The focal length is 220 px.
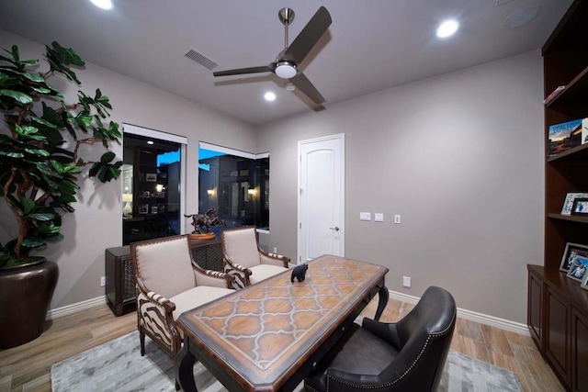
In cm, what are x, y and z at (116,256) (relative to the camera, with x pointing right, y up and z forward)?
(-200, -68, 246)

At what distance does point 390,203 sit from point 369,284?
1721mm

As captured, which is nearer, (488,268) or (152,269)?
(152,269)

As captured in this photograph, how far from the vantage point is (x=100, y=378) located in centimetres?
169

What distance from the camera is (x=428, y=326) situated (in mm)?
934

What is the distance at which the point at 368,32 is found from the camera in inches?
82.0

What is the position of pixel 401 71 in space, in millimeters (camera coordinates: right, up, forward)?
(1332, 1555, 2709)

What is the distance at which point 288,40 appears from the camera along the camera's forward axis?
2188 mm

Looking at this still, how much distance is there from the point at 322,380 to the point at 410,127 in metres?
3.02

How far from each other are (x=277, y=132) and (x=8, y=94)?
3352mm

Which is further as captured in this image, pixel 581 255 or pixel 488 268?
pixel 488 268

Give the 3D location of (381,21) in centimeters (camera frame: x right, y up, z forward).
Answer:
(79, 156, 195)

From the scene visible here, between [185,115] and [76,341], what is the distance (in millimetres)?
3078

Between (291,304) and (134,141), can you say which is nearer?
(291,304)

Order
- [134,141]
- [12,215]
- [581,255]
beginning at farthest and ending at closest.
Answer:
[134,141], [12,215], [581,255]

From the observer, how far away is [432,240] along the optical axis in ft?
9.23

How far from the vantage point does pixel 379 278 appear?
6.16 feet

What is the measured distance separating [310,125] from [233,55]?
182 cm

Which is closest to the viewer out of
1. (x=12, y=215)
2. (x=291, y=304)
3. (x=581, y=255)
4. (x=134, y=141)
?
(x=291, y=304)

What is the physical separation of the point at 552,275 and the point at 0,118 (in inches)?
213

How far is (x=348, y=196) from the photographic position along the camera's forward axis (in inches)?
138

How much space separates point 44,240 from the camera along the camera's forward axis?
2.12 meters

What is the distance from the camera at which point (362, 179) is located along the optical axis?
3375 mm
